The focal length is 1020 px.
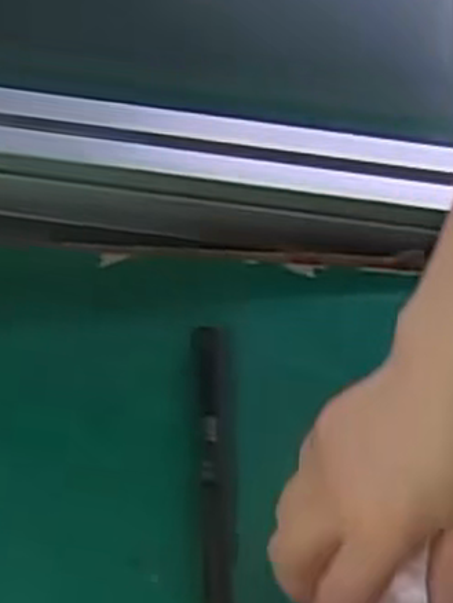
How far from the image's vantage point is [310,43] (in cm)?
59.9

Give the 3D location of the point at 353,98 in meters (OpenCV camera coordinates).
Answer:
(0.071, -0.114, 0.573)

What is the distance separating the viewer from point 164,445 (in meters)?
0.495

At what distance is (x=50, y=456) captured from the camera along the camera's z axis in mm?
492

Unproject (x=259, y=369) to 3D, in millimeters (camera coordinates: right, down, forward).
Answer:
(16, 33, 514)

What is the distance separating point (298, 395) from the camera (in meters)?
0.508

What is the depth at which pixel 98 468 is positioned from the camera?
1.612 feet

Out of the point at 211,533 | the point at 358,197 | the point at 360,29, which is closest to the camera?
the point at 211,533

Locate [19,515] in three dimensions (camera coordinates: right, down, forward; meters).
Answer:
(-0.098, 0.100, 0.485)

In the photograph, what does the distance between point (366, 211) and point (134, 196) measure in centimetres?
12.4

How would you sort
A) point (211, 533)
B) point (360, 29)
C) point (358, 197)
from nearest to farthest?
point (211, 533), point (358, 197), point (360, 29)

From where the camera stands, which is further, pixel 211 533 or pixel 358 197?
pixel 358 197

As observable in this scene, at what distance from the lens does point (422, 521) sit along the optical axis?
0.400 metres

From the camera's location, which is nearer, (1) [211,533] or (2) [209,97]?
(1) [211,533]

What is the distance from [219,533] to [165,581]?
3.3 centimetres

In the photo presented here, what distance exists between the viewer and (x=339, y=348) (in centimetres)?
52.3

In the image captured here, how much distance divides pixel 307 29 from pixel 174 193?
145mm

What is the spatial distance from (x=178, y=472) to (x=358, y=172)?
0.597 feet

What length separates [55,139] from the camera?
20.65 inches

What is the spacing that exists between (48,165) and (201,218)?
89mm

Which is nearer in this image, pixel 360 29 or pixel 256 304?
pixel 256 304

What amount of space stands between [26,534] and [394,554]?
17.7 cm

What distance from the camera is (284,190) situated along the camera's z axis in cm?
53.2
